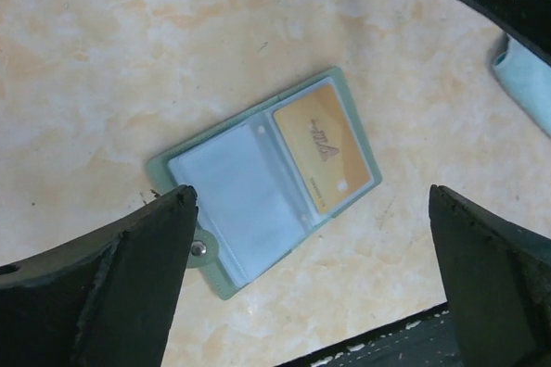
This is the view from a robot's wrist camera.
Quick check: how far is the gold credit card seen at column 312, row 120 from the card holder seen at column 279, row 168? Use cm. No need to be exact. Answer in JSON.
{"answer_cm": 4}
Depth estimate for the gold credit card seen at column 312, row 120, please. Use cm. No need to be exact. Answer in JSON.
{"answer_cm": 29}
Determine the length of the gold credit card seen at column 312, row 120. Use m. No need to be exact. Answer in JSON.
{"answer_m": 0.09}
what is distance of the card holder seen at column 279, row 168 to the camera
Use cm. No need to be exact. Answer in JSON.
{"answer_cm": 28}
